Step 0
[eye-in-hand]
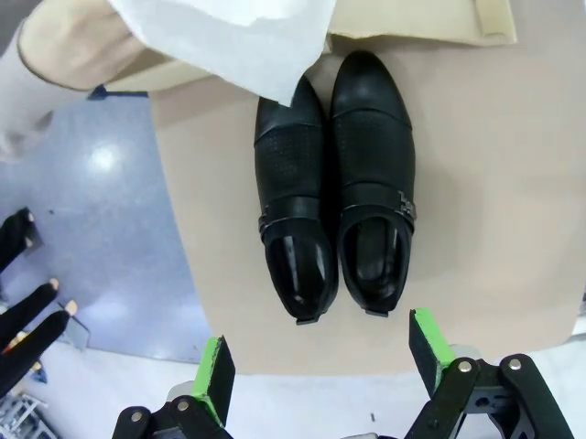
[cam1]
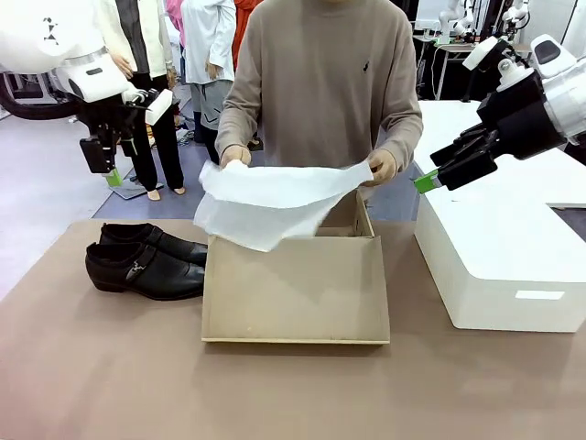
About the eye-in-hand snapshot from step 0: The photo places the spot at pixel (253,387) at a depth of 62.6 inches.
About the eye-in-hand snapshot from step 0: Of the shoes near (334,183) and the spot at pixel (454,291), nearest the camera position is the shoes near (334,183).
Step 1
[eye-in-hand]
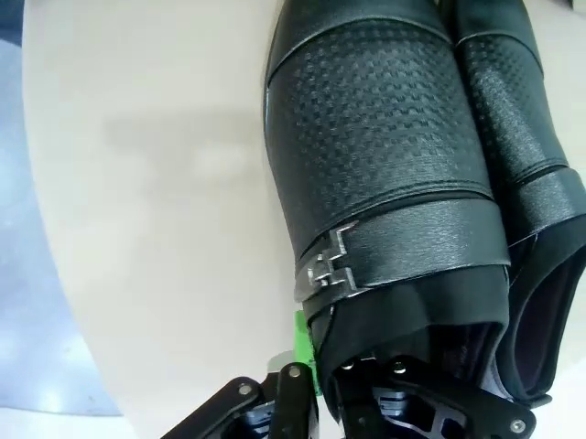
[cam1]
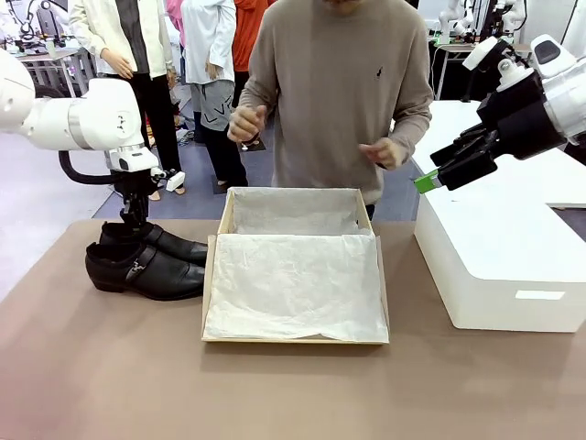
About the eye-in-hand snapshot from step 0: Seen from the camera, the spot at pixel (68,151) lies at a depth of 54.7 inches.
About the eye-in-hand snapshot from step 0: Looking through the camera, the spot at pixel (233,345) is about 19.8 inches away.
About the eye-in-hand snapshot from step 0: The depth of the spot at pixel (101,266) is 63.2 inches.
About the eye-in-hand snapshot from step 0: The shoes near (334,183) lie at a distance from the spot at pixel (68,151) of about 65.7 inches.
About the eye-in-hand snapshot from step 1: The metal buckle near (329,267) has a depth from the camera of 4.2 inches.
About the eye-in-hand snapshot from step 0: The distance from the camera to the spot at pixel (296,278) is 13.6 inches.
